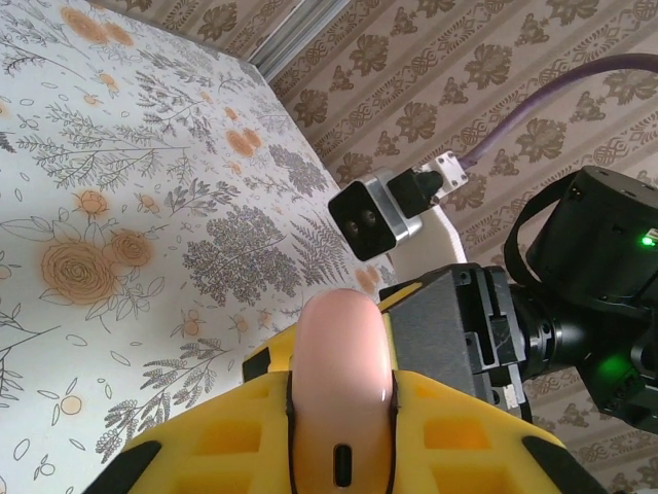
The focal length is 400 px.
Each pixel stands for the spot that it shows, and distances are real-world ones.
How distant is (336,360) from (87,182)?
27.0 cm

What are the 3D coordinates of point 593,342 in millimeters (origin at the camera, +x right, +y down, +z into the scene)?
(153, 55, 233)

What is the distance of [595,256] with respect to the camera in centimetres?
19.5

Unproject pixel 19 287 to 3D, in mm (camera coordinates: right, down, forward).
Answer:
(-161, 20, 203)

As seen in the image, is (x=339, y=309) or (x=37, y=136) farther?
(x=37, y=136)

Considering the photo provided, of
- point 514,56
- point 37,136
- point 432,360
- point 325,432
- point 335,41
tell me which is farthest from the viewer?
point 335,41

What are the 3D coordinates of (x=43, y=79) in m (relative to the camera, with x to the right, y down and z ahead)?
(-0.213, -0.124, 0.293)

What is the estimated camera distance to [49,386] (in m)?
0.190

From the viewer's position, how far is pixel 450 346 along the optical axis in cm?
14.4

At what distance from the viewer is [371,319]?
8.3 centimetres

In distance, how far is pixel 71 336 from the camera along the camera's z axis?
0.690ft

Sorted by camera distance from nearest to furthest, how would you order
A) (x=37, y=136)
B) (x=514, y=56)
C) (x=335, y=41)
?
(x=37, y=136) → (x=514, y=56) → (x=335, y=41)

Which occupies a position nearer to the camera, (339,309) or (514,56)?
(339,309)

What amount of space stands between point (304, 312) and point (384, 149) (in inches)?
25.49

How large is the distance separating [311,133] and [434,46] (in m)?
0.254

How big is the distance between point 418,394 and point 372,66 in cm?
69.3

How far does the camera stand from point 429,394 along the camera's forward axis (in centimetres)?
7.5

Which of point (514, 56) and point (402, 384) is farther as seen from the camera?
point (514, 56)

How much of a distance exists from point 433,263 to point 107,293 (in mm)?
192

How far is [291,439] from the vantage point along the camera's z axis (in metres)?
0.071

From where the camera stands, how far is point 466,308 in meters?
0.169

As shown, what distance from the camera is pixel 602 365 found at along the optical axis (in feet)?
0.761

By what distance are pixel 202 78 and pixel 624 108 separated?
1.916 ft
